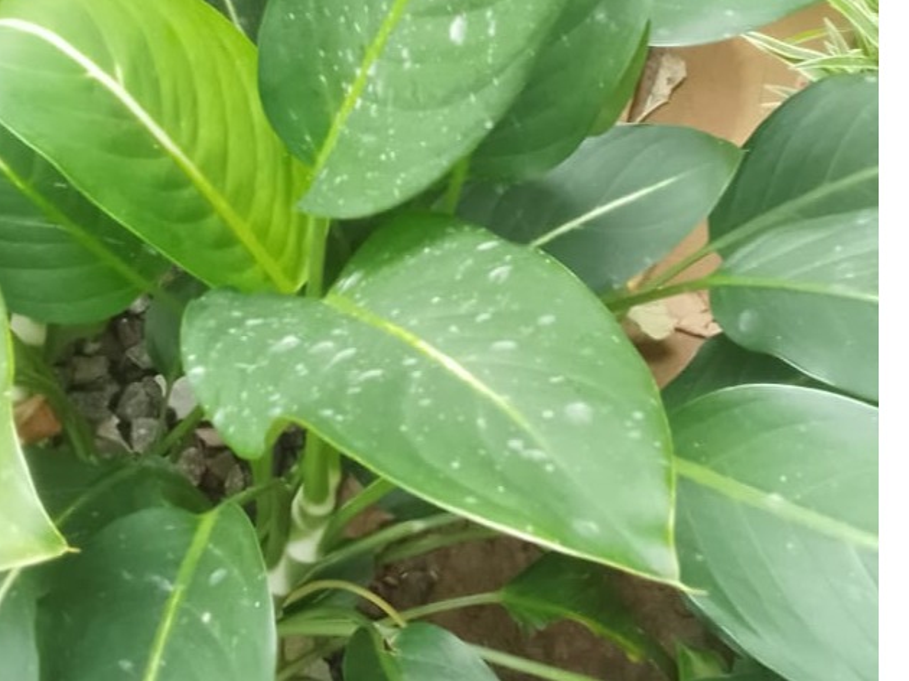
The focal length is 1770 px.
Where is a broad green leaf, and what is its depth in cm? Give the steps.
Position in the image: (455, 390)
Opposite edges: (204, 299), (667, 463)
Apparent size = √((667 − 204)² + (463 − 299)²) = 491 px
Actual size ≈ 19.0 cm
Depth = focal length × actual size / apparent size = 1770 × 19.0 / 491 = 68.5 cm
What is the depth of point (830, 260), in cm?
85.3
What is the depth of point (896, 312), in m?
0.663
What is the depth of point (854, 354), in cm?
83.2
